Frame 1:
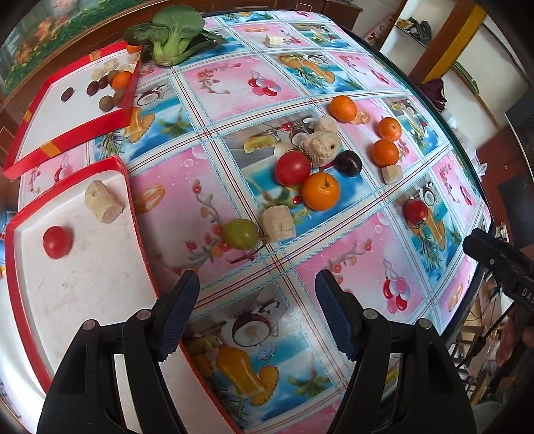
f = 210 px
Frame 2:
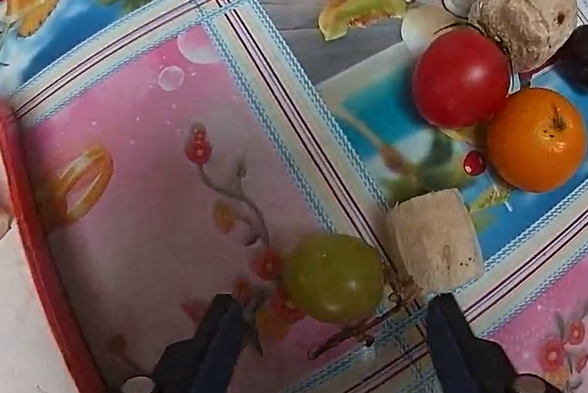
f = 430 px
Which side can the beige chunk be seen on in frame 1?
Left.

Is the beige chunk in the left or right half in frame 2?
Right.

